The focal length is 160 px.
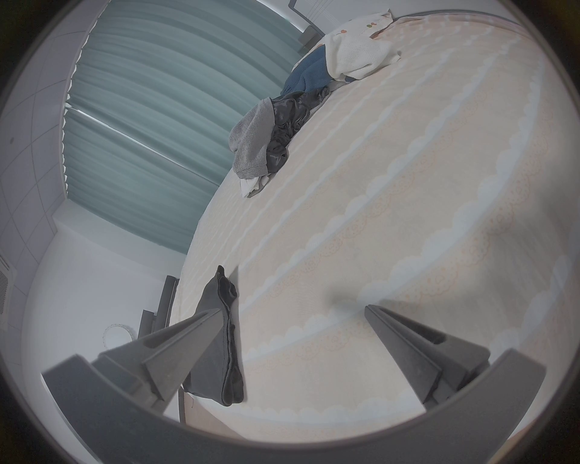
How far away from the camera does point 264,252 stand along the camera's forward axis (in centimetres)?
24.2

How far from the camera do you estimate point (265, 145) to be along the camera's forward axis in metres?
0.325

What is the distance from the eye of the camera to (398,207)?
0.365 ft

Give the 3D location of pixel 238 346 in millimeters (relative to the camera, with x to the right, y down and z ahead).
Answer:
(-77, 171, 196)

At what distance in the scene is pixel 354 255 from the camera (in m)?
0.127

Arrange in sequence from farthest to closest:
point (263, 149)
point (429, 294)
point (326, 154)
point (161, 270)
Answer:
point (161, 270) > point (263, 149) > point (326, 154) > point (429, 294)

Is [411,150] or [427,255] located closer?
[427,255]

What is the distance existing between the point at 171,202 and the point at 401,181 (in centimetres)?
234.3

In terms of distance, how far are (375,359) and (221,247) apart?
449mm

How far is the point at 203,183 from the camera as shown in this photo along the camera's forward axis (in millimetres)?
1643

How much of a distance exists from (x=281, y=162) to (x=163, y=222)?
244.5 cm

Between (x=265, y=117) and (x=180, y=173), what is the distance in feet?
5.654

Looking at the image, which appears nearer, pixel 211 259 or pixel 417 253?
pixel 417 253

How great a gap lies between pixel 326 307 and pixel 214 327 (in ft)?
0.297

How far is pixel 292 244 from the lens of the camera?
0.649 ft

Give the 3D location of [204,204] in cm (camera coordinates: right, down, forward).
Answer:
(-109.5, -35.5, 185.3)

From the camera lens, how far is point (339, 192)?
17.0cm

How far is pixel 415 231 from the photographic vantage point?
94mm

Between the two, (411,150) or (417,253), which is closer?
(417,253)

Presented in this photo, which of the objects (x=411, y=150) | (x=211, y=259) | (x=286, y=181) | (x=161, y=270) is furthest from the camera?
(x=161, y=270)

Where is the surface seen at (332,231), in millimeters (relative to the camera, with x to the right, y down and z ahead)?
(44, -1, 156)

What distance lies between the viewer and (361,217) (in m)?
0.136
